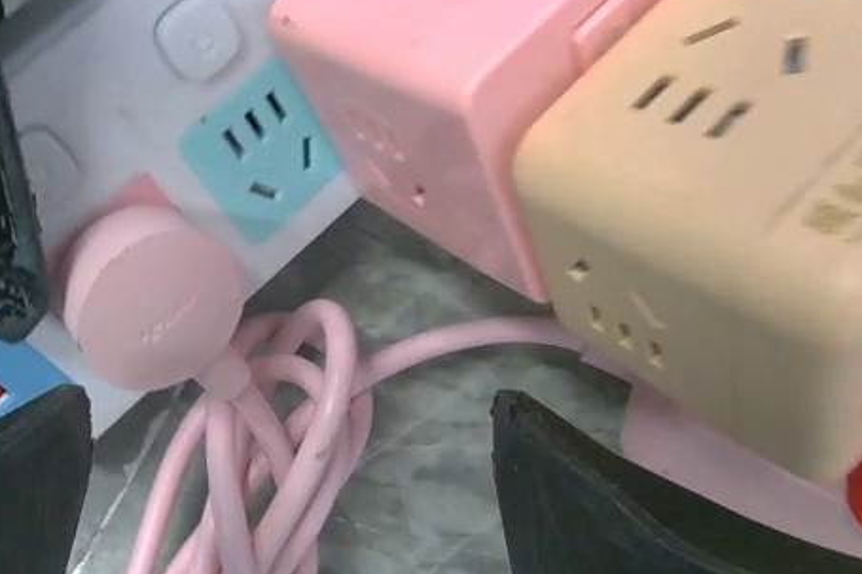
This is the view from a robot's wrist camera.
Question: On the horizontal interval spanning the centers of the pink cube at pixel (489,33) and the pink plug, which end, right or left, is the pink plug at?
A) left
B) right
Answer: A

Question: Starting a slow downward pan at the top of the picture, which would a viewer see before the other: the pink plug or the pink cube at pixel (489,33)?
A) the pink plug
B) the pink cube
Answer: B

Question: Would a camera move just long enough to touch the teal socket be too short to touch the beige cube at pixel (811,175)?
A) no
B) yes
Answer: A

Question: Would a gripper starting at the right edge of the image have more or less risk of hitting the pink plug than one at the left edge?
A) more
B) less
Answer: B

Question: Seen from in front of a backlit sign showing this photo, does the teal socket appear to the left or right of the beige cube at pixel (811,175)?
A) left
B) right
Answer: A

Question: If the image is cropped to the columns between its left edge and the teal socket's center, is the pink cube at pixel (489,33)'s center inside the crop?
A) yes
B) no
Answer: B

